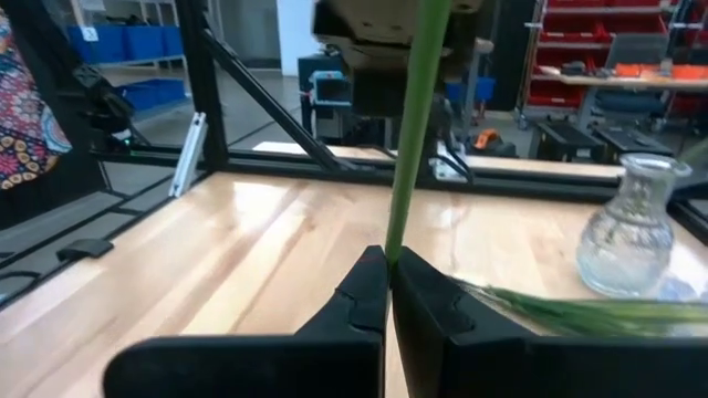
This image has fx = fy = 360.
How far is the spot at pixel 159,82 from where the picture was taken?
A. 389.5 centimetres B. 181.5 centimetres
A
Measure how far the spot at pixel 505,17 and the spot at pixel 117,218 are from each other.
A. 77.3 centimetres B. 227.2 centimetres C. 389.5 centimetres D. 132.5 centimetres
C
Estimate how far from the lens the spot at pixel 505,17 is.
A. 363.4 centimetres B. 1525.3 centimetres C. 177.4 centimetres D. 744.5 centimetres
A
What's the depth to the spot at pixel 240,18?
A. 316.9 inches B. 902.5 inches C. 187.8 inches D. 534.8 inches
C
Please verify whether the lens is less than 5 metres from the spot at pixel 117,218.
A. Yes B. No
A
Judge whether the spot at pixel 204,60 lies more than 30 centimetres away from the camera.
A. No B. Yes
B
